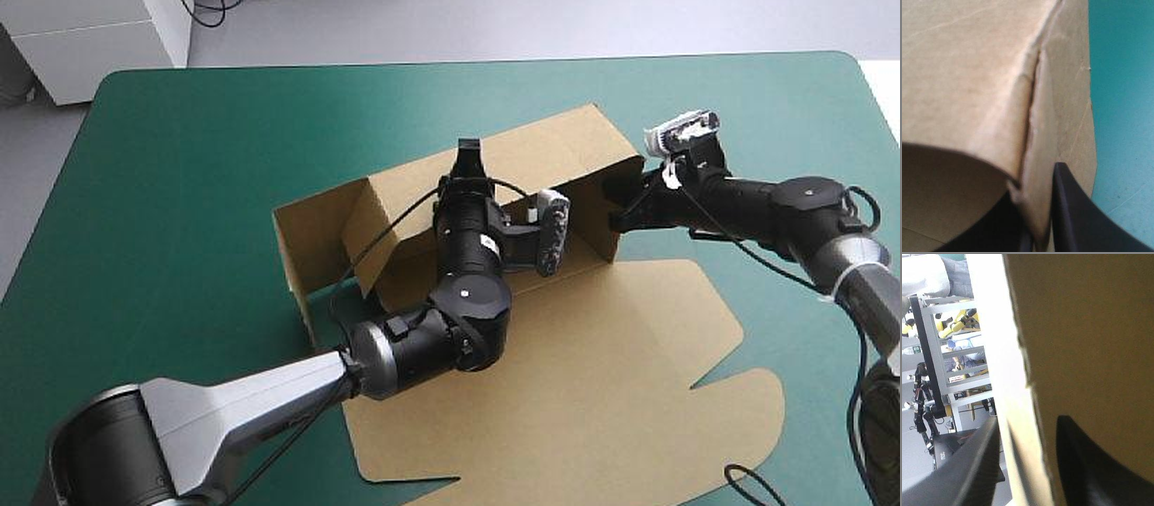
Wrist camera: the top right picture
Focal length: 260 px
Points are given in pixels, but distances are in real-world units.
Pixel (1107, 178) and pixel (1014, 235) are 7.0 inches apart.
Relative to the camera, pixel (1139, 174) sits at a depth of 8.7 inches.
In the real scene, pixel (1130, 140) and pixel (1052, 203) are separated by 6.5 inches, point to point.
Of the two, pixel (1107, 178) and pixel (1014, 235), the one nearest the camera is pixel (1014, 235).
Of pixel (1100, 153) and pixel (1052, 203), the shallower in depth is pixel (1052, 203).
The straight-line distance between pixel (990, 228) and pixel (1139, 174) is 7.3 inches.
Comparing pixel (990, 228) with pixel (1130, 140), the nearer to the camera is pixel (990, 228).
